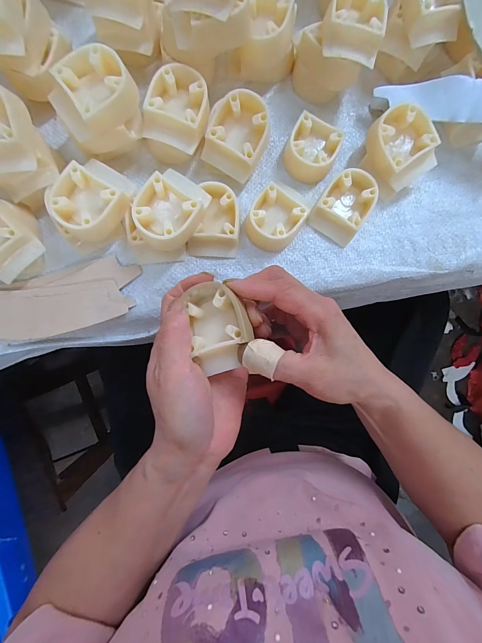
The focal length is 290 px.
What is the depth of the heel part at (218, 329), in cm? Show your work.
Endpoints: (213, 281), (212, 376)
Physical size: about 6.6 cm
Size in the image = sqrt((213 - 212)^2 + (376 - 281)^2) = 95 px
Depth = focal length * physical size / size in the image = 290 * 6.6 / 95 = 20.1 cm
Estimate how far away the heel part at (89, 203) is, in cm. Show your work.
Endpoints: (116, 171), (63, 235)
Physical size: about 7.0 cm
Size in the image = sqrt((116 - 63)^2 + (235 - 171)^2) = 83 px
Depth = focal length * physical size / size in the image = 290 * 7.0 / 83 = 24.5 cm
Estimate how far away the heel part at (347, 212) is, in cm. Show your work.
Endpoints: (366, 172), (323, 235)
Physical size: about 7.1 cm
Size in the image = sqrt((366 - 323)^2 + (235 - 172)^2) = 76 px
Depth = focal length * physical size / size in the image = 290 * 7.1 / 76 = 27.1 cm
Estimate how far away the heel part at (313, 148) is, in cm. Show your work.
Endpoints: (325, 122), (296, 180)
Physical size: about 6.1 cm
Size in the image = sqrt((325 - 296)^2 + (180 - 122)^2) = 65 px
Depth = focal length * physical size / size in the image = 290 * 6.1 / 65 = 27.2 cm
